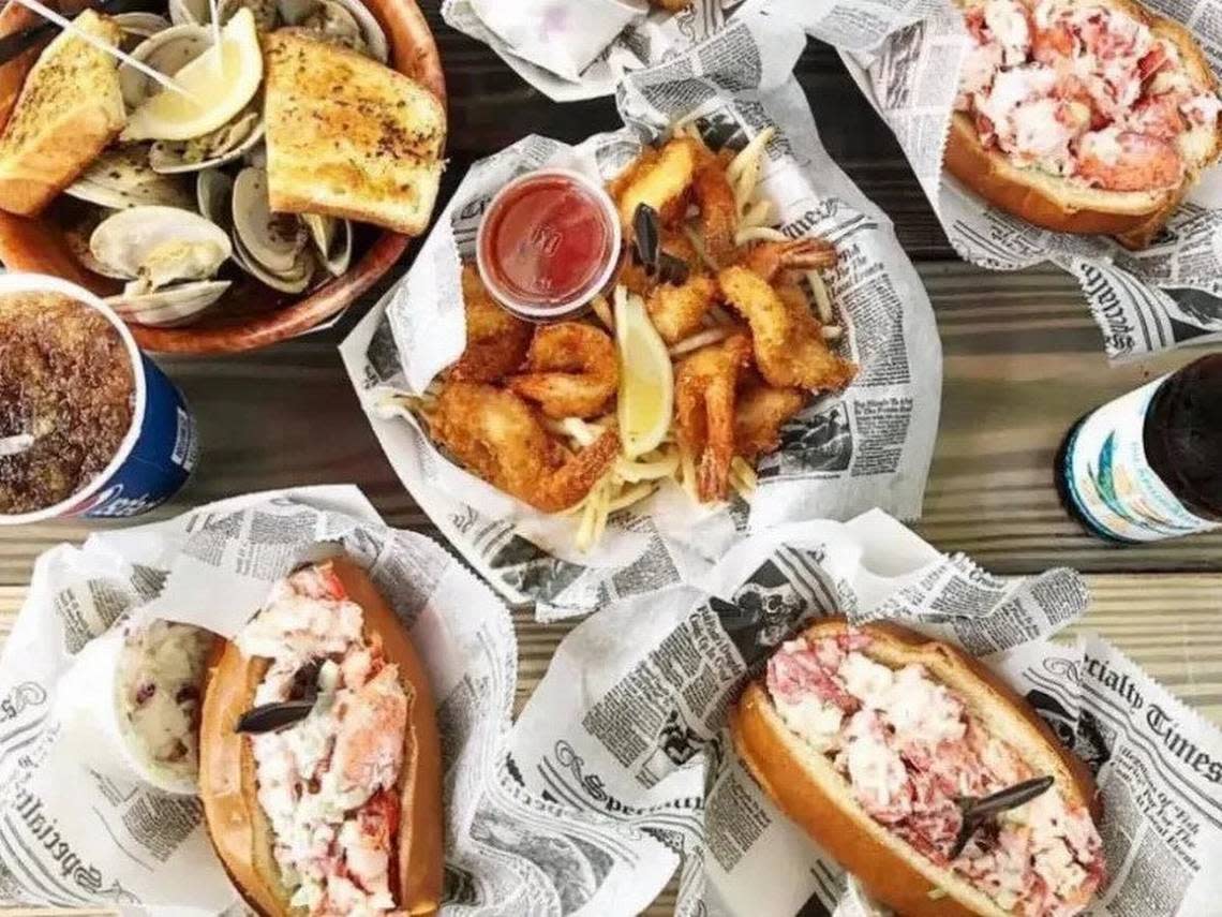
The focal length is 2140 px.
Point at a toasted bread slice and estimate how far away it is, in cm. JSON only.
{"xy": [349, 134], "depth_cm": 87.8}
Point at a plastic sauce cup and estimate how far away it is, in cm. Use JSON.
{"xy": [548, 243], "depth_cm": 90.9}
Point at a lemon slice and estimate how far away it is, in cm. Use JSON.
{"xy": [642, 378], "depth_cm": 91.0}
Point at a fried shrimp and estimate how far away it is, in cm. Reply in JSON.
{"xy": [517, 447], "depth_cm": 89.1}
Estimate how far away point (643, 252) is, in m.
0.89
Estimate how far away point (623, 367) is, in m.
0.91
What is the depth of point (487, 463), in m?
0.90
